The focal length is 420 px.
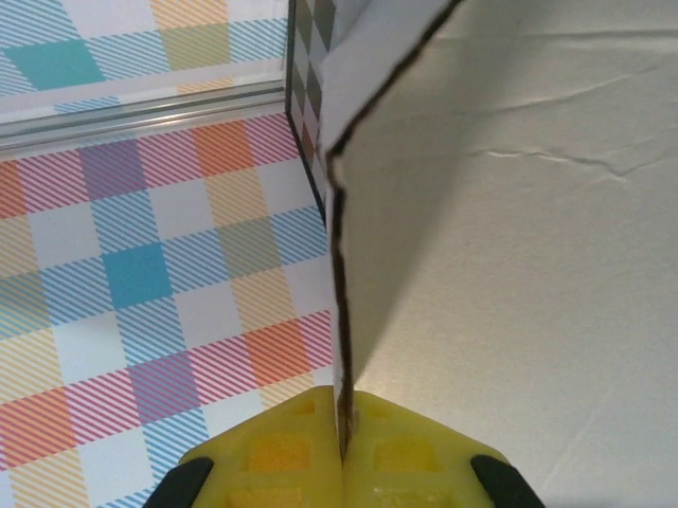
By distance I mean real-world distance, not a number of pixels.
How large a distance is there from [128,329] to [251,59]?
0.447 meters

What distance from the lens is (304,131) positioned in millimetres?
434

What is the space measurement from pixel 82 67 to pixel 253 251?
1.122 ft

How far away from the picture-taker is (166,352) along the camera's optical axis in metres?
0.628

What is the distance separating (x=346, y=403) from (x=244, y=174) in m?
0.653

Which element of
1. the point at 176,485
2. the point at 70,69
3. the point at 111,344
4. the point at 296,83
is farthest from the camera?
the point at 111,344

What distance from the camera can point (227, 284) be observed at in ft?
2.169

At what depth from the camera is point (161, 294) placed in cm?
64.0

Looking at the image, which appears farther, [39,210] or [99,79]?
[39,210]

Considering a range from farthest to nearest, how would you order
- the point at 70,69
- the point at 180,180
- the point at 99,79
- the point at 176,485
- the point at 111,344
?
the point at 180,180 > the point at 111,344 > the point at 99,79 > the point at 70,69 > the point at 176,485

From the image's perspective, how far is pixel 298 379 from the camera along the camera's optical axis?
65.8 centimetres

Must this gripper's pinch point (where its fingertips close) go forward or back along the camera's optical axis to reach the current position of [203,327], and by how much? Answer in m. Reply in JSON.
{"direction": "forward", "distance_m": 0.551}

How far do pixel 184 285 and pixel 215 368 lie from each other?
0.138 meters

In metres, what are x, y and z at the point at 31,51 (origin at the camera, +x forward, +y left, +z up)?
(0.493, 0.362, 0.244)

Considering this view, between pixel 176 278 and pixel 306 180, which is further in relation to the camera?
pixel 306 180

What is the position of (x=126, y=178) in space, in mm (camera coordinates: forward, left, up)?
(657, 330, 123)

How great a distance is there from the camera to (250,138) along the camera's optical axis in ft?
2.320

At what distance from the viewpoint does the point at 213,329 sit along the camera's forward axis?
2.119 feet

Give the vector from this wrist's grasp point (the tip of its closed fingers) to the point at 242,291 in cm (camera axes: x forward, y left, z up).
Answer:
(57.1, 14.8, -2.2)

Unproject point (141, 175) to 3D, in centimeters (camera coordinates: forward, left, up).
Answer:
(66.3, 30.8, 12.9)

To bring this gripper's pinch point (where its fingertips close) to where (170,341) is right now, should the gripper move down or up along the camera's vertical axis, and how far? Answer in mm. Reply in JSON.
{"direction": "down", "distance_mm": 96}

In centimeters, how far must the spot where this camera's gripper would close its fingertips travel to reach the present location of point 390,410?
1.7

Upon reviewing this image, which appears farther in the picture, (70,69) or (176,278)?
(176,278)

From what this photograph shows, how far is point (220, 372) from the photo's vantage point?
2.093 ft

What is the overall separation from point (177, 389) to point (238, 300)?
0.161m

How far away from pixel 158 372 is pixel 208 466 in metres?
0.628

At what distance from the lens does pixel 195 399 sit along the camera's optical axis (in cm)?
62.5
